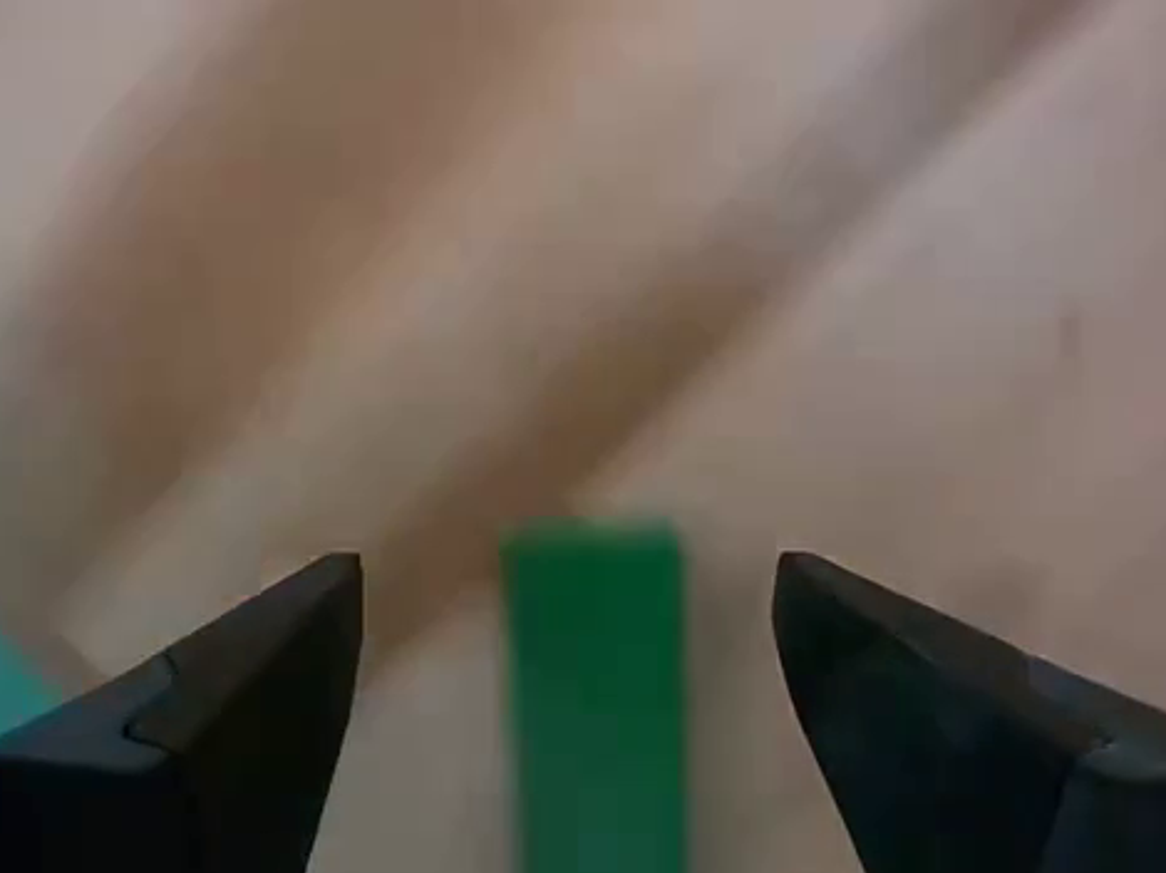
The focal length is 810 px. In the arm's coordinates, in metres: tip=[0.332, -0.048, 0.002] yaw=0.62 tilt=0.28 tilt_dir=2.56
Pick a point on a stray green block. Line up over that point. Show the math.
Stray green block: at (589, 571)
Spot straight below the gripper: (580, 564)
Gap right in the image ≈ 0.002 m
Gap up in the image ≈ -0.001 m
Image right, in the arm's axes = (cos(yaw), sin(yaw)) = (cos(0.62), sin(0.62)) = (0.814, 0.581)
Image up, in the arm's axes = (-sin(yaw), cos(yaw)) = (-0.581, 0.814)
Move = gap right · image right + gap up · image up = 0.002 · (0.814, 0.581) + (-0.001) · (-0.581, 0.814) = (0.002, 0.000) m
Goal = tip + move = (0.332, -0.048) + (0.002, 0.000) = (0.334, -0.048) m
Length of the move = √(0.002² + 0.000²) = 0.002 m
Lined up before moving (within 0.02 m)? 0.002 < 0.02, so yes
